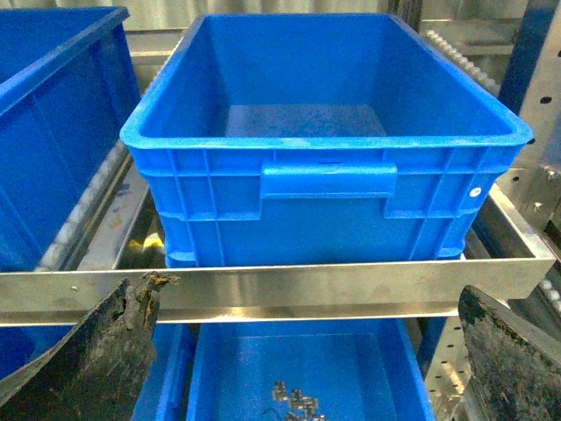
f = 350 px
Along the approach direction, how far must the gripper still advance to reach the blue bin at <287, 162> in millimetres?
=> 187 mm
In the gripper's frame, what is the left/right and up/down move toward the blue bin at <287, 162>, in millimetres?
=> left by 3 mm, then down by 35 mm
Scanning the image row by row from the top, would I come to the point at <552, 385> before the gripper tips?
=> no
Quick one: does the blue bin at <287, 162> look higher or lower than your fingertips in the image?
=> higher
